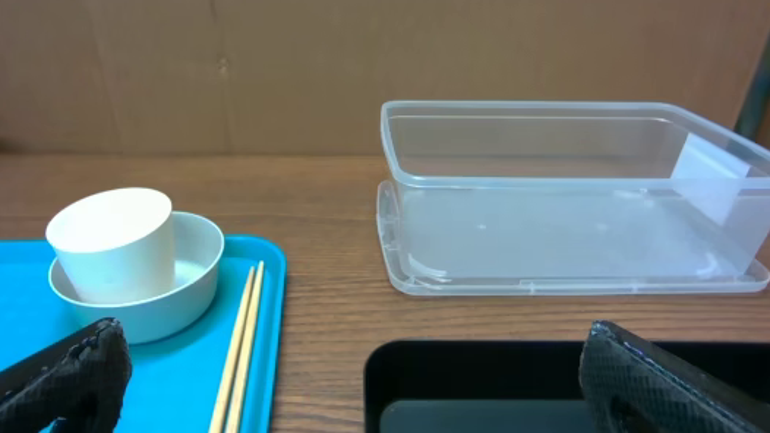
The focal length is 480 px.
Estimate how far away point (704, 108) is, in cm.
61.8
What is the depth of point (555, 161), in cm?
52.2
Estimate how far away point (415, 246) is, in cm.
38.2
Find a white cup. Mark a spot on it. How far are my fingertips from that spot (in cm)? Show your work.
Where the fingertips would meet: pixel (351, 345), depth ≈ 9.5 cm
White cup: pixel (109, 233), depth ≈ 31.3 cm
Ahead = object depth - fingertip depth = 31.3 - 9.5 = 21.8 cm
Right of the fingertips ≈ -16.1 cm
Down from the fingertips ≈ 0.7 cm
Straight-line distance = √(ahead² + right² + down²) = √(21.8² + (-16.1)² + 0.7²) = 27.1 cm
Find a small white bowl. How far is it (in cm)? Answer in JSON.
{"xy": [157, 316], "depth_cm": 32.1}
